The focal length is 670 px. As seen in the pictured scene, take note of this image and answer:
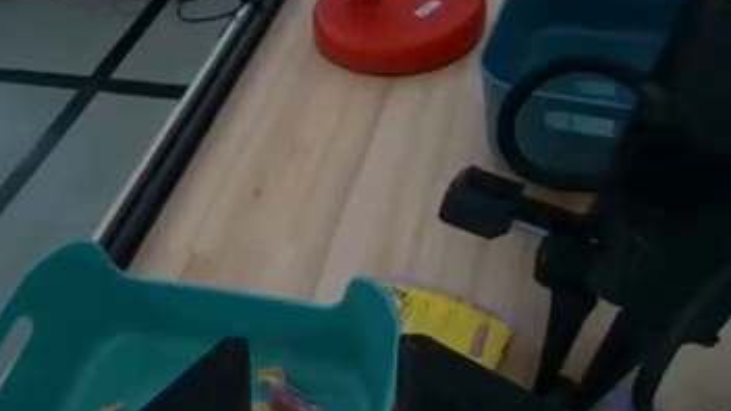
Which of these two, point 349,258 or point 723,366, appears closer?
point 723,366

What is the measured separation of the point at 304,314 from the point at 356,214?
12.4 centimetres

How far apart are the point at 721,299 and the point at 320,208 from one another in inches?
10.50

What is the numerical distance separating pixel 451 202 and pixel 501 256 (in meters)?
0.122

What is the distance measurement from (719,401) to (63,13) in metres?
2.464

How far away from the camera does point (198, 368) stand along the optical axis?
88 millimetres

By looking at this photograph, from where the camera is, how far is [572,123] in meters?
0.423

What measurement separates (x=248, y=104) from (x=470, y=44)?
0.621 feet

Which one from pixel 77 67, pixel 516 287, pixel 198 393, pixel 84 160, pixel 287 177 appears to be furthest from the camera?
pixel 77 67

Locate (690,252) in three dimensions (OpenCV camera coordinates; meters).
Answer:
(0.115, 0.018, 0.263)

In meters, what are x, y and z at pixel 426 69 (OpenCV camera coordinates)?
(0.047, -0.110, 0.569)

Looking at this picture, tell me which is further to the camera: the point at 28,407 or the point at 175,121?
the point at 175,121

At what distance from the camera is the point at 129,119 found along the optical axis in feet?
6.174

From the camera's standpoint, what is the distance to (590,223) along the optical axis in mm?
324

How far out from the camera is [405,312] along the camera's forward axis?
395 millimetres

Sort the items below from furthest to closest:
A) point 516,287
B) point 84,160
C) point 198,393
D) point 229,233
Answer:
point 84,160
point 229,233
point 516,287
point 198,393

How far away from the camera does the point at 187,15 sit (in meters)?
2.247

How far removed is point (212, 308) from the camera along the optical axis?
0.367 m

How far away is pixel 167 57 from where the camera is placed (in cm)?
208.8

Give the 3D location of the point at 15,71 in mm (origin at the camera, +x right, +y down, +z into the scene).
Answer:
(-1153, -448, 2094)

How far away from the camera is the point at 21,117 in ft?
6.313

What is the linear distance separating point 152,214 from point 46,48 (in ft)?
6.643
